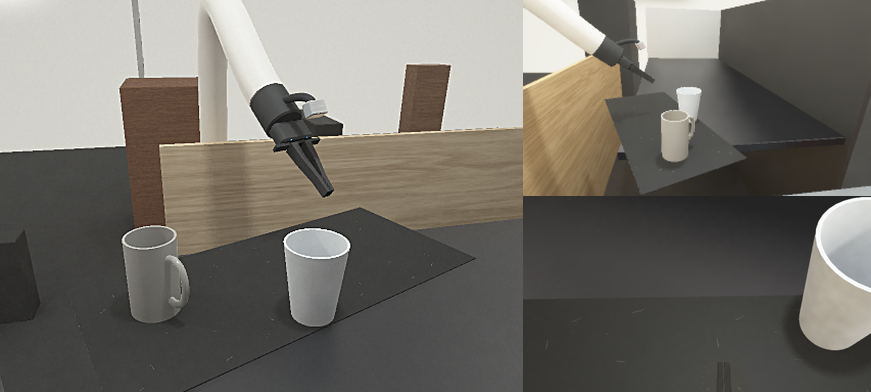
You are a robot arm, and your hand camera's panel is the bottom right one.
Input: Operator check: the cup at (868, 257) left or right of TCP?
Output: That's right.
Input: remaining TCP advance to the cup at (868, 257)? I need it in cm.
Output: Still 13.7 centimeters.
